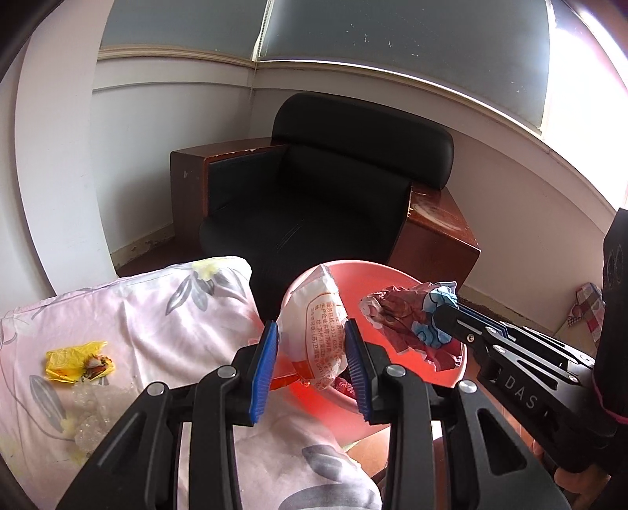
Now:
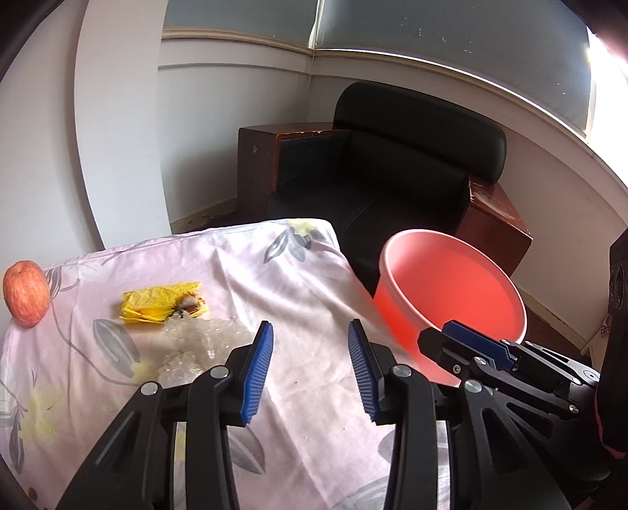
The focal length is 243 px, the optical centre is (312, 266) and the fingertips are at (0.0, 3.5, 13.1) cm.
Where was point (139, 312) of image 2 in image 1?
[59, 371]
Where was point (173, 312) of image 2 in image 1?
[85, 372]
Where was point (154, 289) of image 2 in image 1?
[67, 350]
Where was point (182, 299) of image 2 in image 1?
[88, 361]
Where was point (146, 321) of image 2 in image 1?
[64, 381]
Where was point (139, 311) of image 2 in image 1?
[58, 371]
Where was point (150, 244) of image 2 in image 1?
[67, 297]
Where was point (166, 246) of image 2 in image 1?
[80, 300]
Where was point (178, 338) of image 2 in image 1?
[86, 401]
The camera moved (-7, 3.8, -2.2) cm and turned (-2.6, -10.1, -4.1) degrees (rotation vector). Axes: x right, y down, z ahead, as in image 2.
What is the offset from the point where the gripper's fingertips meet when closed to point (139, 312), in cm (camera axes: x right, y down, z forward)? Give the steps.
Match in image 1: (59, 371)
Lens distortion: too large to triangulate
Depth by eye: about 19.3 cm
Right of the camera: about -17.1 cm
Down from the camera: about 4.5 cm
Offset = (right, down, depth) - fingertips = (-17.1, 4.5, 19.3) - (0.0, 3.5, 13.1) = (-17.1, 1.0, 6.2) cm
Between the fingers? no
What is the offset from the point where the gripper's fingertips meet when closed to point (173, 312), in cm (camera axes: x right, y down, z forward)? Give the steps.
Match in image 1: (85, 372)
Lens distortion: too large to triangulate
Depth by eye: about 20.3 cm
Right of the camera: about -13.4 cm
Down from the camera: about 4.4 cm
Offset = (right, down, depth) - fingertips = (-13.4, 4.4, 20.3) - (0.0, 3.5, 13.1) = (-13.4, 0.9, 7.2) cm
Between the fingers? no
